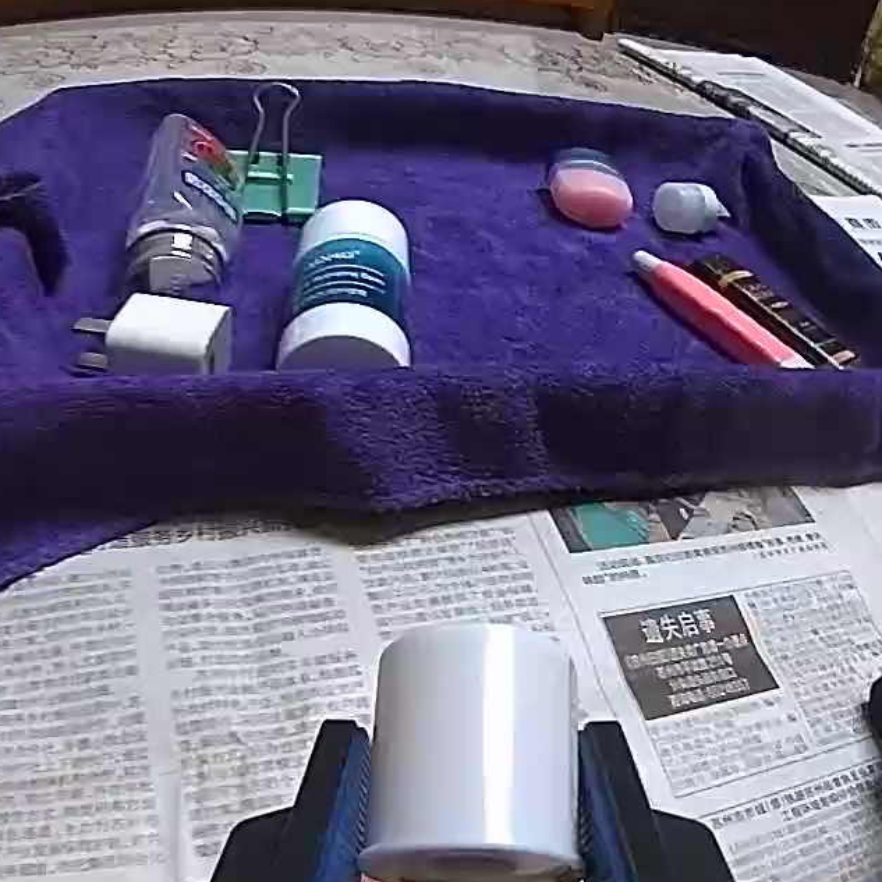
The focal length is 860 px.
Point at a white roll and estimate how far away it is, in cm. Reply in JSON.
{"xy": [470, 810], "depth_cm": 9.8}
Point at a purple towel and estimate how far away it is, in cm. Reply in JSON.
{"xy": [548, 382], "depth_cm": 21.6}
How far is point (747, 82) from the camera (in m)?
0.60
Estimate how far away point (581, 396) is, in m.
0.22
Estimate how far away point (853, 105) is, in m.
2.32
